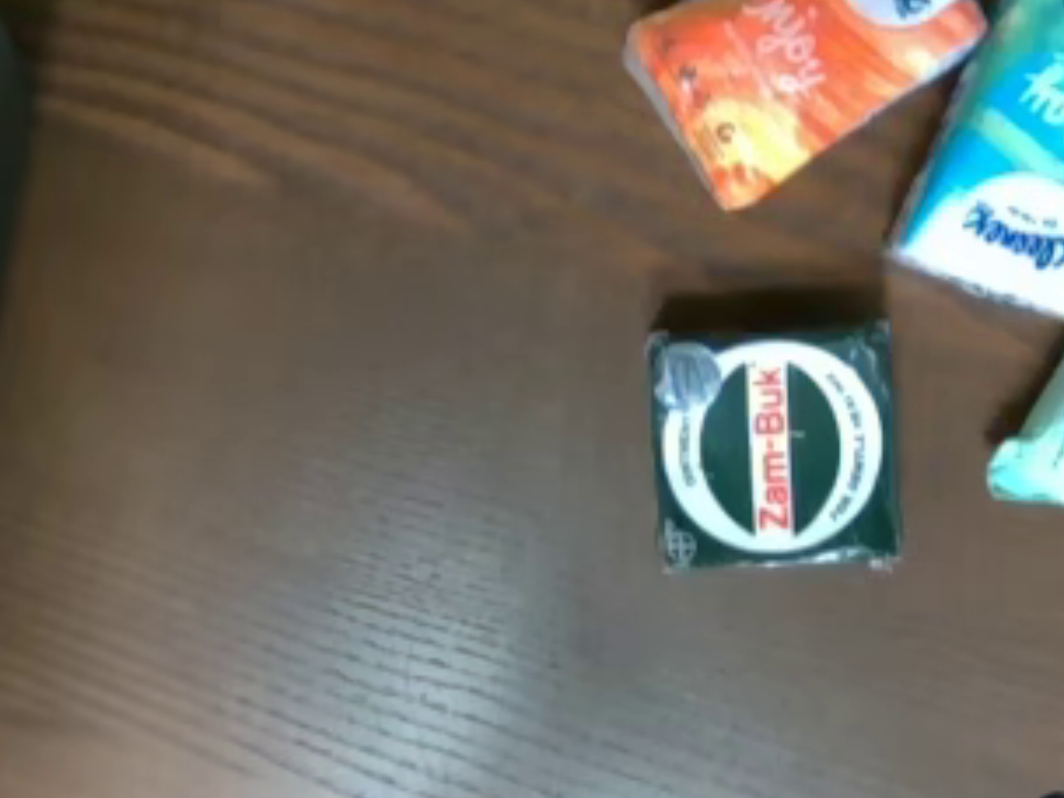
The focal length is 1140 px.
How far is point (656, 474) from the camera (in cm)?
30.2
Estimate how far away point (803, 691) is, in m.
0.328
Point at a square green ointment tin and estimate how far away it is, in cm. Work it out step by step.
Pixel: (775, 404)
Endpoints: (656, 453), (894, 442)
Apparent size = √((894 - 656)² + (453 - 442)²) = 238 px
Physical size ≈ 6.0 cm
Depth = focal length · physical size / apparent size = 1140 · 6.0 / 238 = 28.7 cm
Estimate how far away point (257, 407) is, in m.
0.343
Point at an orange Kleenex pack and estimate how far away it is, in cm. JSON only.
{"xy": [831, 22], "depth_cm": 26.9}
